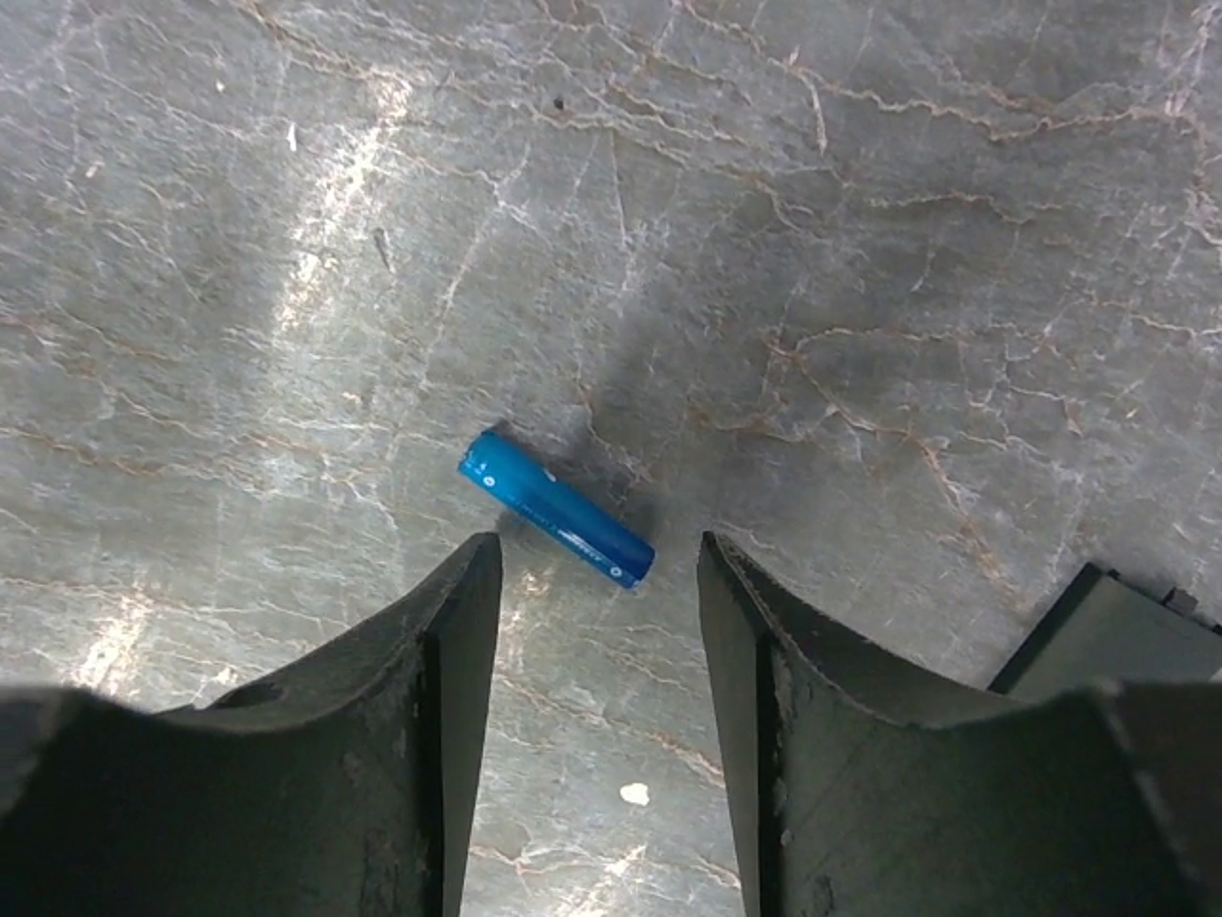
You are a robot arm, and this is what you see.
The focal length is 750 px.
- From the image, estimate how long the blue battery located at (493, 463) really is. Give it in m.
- 0.042 meters.
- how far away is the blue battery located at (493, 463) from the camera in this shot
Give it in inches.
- 5.6 inches.
